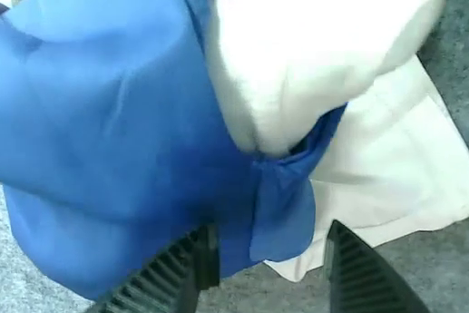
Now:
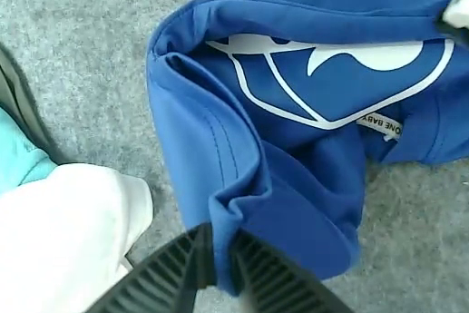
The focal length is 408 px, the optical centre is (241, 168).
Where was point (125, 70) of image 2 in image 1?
out of view
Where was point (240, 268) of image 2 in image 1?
on the gripper
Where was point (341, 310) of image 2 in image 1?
on the gripper
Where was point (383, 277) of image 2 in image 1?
out of view
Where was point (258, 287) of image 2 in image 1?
on the gripper
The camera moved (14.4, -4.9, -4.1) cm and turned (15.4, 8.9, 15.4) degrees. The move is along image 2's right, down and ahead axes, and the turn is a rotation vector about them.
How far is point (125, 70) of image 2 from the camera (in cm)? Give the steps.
Match in image 1: out of view, so can't triangulate
Estimated depth ~ 26.7 cm
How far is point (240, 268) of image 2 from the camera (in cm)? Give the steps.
Match in image 1: it moves with the camera, so can't triangulate
Estimated depth ~ 11.1 cm
